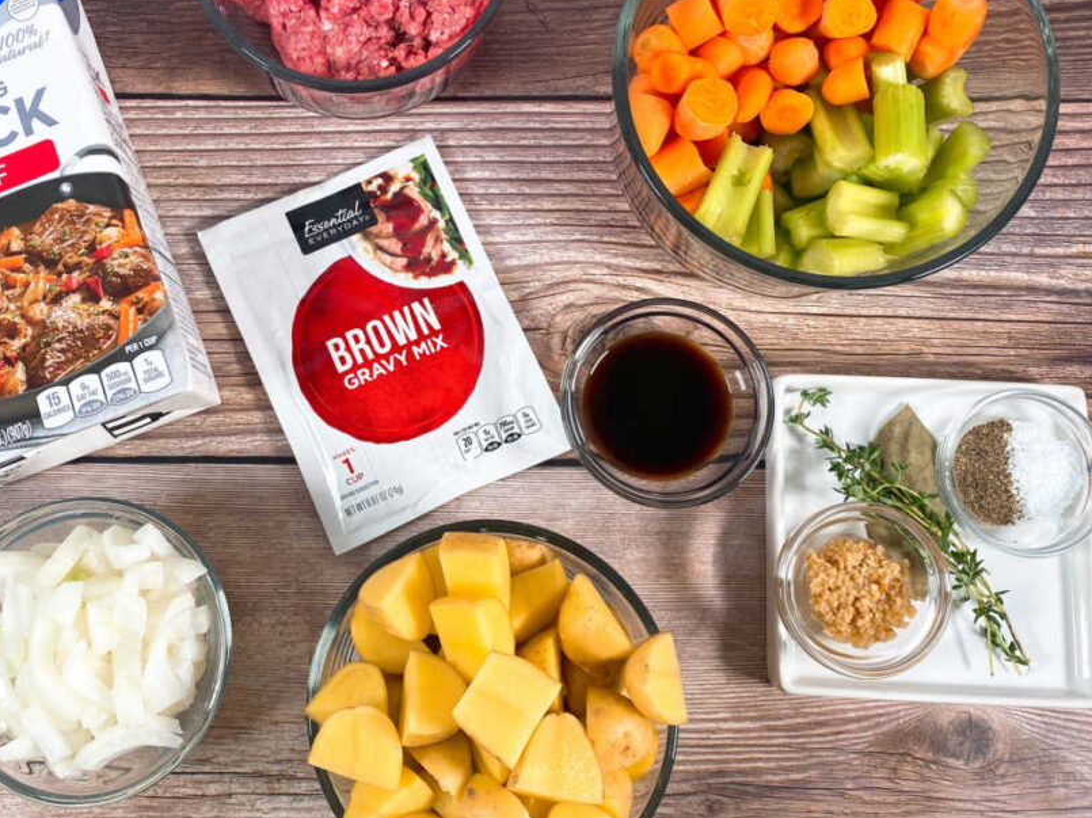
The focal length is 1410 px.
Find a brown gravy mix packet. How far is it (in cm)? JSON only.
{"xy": [384, 343], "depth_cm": 58.9}
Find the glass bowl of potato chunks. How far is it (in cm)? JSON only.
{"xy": [493, 714], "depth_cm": 47.1}
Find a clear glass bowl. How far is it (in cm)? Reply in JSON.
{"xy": [986, 63], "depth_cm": 55.9}
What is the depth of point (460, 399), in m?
0.584
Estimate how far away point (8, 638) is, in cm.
52.2
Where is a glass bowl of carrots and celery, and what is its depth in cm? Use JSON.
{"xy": [829, 86], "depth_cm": 54.0}
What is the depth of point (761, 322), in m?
0.591
